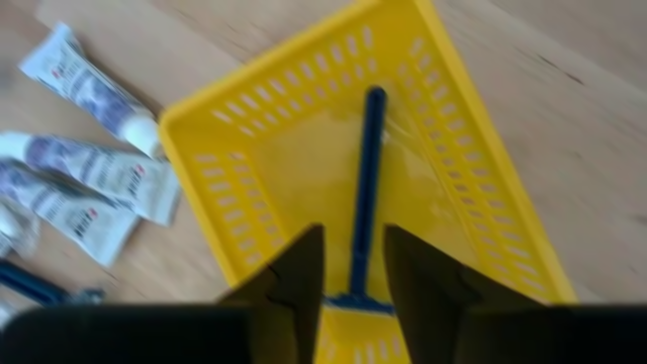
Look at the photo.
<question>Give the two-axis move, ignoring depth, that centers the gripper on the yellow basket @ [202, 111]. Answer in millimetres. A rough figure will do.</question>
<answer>61 to the left, 38 up</answer>
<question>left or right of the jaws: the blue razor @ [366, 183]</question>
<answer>right</answer>
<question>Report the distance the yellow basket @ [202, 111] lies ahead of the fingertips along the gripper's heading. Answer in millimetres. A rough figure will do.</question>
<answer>39</answer>
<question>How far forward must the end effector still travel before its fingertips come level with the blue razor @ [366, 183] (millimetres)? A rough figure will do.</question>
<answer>62</answer>
